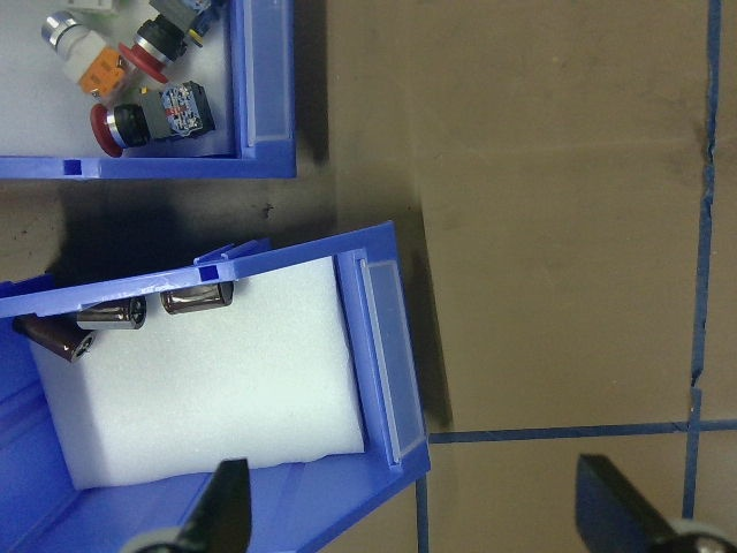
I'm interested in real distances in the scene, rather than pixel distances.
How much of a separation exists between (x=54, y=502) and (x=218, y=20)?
1.308 feet

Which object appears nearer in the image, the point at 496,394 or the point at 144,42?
the point at 144,42

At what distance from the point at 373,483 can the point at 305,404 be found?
0.283ft

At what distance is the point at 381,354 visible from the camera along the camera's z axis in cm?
37.5

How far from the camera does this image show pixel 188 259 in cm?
44.6

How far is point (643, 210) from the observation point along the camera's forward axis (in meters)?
0.428

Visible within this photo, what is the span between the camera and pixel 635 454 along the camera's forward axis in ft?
1.535

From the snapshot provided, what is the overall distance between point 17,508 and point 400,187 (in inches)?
15.05

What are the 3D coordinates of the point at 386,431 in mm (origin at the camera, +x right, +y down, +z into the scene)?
(10, 114, 390)

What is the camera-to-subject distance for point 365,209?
43.4 centimetres

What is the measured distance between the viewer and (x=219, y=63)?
0.379 meters

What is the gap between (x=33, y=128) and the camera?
1.358 ft

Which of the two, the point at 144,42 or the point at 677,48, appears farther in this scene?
the point at 677,48

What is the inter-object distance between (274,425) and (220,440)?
0.049m

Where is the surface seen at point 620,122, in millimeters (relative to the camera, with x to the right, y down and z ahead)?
(193, -120, 416)

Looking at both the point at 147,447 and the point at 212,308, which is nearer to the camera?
the point at 212,308

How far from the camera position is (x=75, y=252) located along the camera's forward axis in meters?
0.448

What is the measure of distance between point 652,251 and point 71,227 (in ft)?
1.575

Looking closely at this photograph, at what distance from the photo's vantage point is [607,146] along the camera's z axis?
1.378 ft

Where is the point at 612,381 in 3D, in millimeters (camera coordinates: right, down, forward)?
(205, 91, 456)

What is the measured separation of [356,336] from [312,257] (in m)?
0.096
